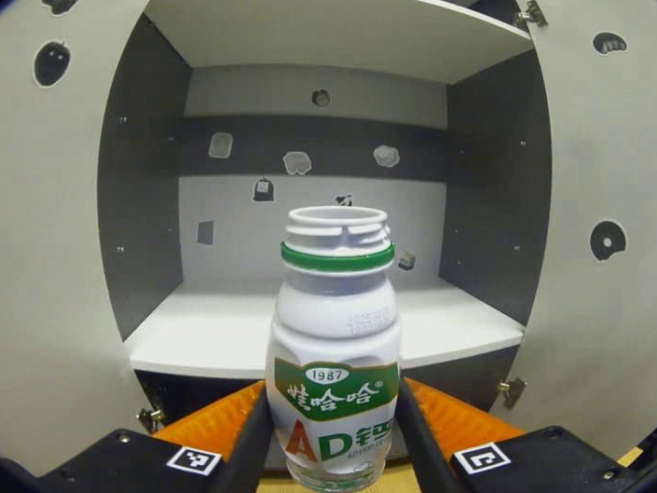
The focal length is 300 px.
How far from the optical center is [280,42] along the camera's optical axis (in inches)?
13.92

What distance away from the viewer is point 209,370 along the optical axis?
24.6 centimetres

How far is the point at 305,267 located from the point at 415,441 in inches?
3.49

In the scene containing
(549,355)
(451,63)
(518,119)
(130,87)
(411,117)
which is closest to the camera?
(130,87)

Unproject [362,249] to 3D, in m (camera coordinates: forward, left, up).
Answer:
(0.081, -0.009, -0.001)

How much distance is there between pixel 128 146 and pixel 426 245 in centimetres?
53.0

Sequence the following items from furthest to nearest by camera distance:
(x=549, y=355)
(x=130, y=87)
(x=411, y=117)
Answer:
(x=411, y=117) → (x=549, y=355) → (x=130, y=87)

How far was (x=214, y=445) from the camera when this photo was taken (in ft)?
0.250

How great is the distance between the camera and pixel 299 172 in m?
0.490

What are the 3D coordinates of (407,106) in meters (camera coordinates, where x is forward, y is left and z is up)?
(0.494, -0.149, 0.301)

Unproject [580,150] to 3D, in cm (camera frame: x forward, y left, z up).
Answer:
(21.5, -26.6, 11.4)

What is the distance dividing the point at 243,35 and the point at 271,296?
45.9cm

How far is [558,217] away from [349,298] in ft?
1.023

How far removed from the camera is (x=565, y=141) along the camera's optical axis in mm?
234

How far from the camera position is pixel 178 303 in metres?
0.390

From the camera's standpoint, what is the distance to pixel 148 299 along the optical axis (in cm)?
33.9

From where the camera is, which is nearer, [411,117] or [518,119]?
[518,119]

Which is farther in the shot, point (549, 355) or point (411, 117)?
point (411, 117)

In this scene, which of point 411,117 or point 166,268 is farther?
point 411,117

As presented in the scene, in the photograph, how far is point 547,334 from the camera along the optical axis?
0.862 feet

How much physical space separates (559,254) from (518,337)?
0.129 m

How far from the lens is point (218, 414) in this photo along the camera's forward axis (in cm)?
9.9

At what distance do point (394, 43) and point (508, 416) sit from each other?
0.633 metres
